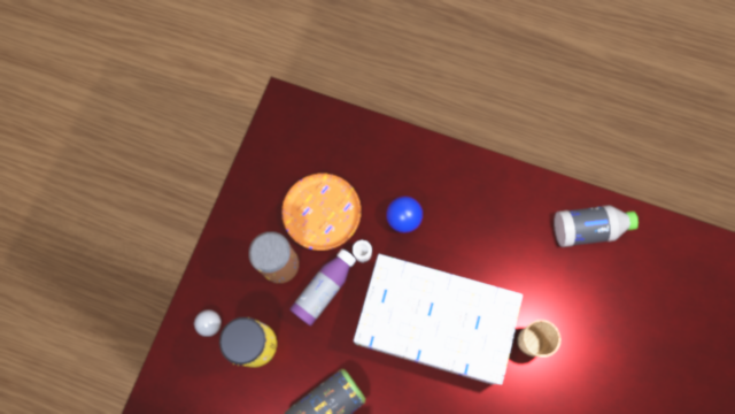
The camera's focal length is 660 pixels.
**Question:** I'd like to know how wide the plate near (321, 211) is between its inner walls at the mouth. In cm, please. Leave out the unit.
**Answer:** 14

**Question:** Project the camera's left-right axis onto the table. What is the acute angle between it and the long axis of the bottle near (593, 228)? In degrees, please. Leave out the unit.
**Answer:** 7

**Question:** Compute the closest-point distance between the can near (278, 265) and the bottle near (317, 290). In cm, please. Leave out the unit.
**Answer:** 3

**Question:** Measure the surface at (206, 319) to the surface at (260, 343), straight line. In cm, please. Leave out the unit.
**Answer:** 13

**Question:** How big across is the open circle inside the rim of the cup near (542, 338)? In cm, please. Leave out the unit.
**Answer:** 5

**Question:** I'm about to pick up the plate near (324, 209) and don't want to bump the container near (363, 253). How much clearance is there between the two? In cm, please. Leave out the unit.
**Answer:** 2

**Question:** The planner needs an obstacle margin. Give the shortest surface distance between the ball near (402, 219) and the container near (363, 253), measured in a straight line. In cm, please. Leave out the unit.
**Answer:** 5

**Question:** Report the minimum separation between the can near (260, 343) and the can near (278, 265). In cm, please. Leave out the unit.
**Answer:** 7

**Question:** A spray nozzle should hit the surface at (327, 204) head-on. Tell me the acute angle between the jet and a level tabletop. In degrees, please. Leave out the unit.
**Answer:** 90

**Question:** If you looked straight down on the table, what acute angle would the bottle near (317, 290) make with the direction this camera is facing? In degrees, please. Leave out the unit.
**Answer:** 42

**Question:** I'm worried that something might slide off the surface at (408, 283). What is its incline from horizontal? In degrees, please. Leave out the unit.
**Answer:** 0

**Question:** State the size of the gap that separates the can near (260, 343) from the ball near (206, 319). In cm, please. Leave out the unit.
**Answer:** 3

